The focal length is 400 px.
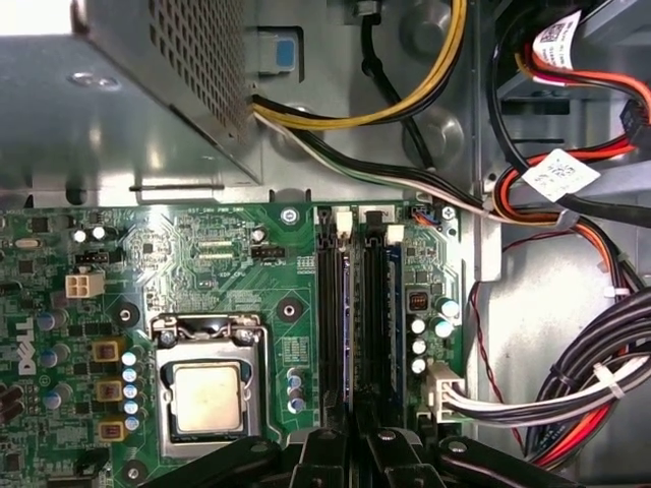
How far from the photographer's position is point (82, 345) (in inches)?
7.28

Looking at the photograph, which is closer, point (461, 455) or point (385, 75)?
point (461, 455)

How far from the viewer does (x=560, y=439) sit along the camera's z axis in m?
0.14

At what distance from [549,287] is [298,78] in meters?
0.17

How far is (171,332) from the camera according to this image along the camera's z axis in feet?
0.60

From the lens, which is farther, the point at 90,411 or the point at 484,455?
the point at 90,411

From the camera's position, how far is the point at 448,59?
13.1 cm

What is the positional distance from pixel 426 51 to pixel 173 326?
17.8 cm

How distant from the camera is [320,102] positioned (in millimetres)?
194

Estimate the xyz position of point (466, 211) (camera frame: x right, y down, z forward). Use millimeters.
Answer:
(68, -18, 192)

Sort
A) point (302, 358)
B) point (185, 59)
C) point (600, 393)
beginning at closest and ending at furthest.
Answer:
1. point (185, 59)
2. point (600, 393)
3. point (302, 358)

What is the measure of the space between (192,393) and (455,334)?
12.4cm

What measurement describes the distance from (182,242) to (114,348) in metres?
0.06

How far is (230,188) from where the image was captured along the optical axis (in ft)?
0.62

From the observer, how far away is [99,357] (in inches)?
6.99

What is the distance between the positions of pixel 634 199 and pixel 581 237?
0.08m

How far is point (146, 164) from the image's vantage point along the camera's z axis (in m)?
0.12

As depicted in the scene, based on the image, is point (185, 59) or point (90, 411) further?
point (90, 411)

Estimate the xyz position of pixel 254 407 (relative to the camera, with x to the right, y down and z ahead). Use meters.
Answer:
(-0.032, 0.072, 0.183)

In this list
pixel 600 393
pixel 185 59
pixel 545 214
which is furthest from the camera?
pixel 545 214

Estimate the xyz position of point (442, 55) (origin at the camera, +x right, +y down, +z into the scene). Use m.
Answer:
(0.039, -0.063, 0.130)

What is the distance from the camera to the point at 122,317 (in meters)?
0.18

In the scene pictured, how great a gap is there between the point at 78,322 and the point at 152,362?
0.128ft
